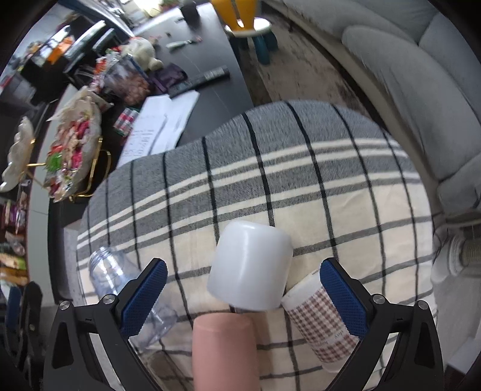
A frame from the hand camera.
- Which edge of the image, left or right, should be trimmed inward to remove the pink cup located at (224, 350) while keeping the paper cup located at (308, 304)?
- Left
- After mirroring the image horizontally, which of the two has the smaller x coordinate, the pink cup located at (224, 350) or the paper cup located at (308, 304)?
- The paper cup
